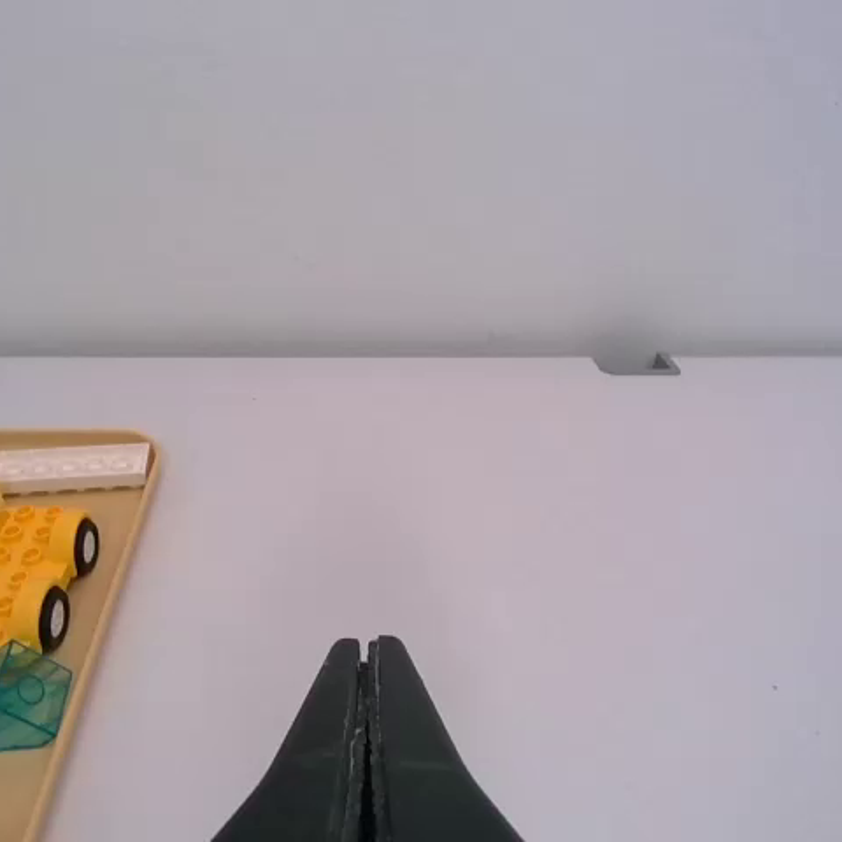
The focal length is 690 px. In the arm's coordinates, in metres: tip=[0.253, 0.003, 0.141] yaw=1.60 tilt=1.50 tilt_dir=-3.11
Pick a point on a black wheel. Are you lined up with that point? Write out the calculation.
Black wheel: at (57, 606)
Where the gripper would land if lowered vertically: below the picture
Offset right in the picture ~ -0.140 m
Offset up in the picture ~ 0.164 m
Picture right, in the arm's axes = (cos(yaw), sin(yaw)) = (cos(1.60), sin(1.60)) = (-0.029, 1.000)
Picture up, in the arm's axes = (-sin(yaw), cos(yaw)) = (-1.000, -0.029)
Move = offset right * picture right + offset up * picture up = -0.140 * (-0.029, 1.000) + 0.164 * (-1.000, -0.029) = (-0.160, -0.145) m
New position = tip + move = (0.253, 0.003) + (-0.160, -0.145) = (0.093, -0.142) m
Distance to move = sqrt((-0.160)**2 + (-0.145)**2) = 0.216 m
Lined up (within 0.02 m)? 0.216 >= 0.02, so no
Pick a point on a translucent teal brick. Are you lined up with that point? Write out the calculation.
Translucent teal brick: at (11, 706)
Where the gripper would land if lowered vertically: below the picture
Offset right in the picture ~ -0.141 m
Offset up in the picture ~ 0.114 m
Picture right, in the arm's axes = (cos(yaw), sin(yaw)) = (cos(1.60), sin(1.60)) = (-0.029, 1.000)
Picture up, in the arm's axes = (-sin(yaw), cos(yaw)) = (-1.000, -0.029)
Move = offset right * picture right + offset up * picture up = -0.141 * (-0.029, 1.000) + 0.114 * (-1.000, -0.029) = (-0.110, -0.144) m
New position = tip + move = (0.253, 0.003) + (-0.110, -0.144) = (0.143, -0.141) m
Distance to move = sqrt((-0.110)**2 + (-0.144)**2) = 0.181 m
Lined up (within 0.02 m)? 0.181 >= 0.02, so no
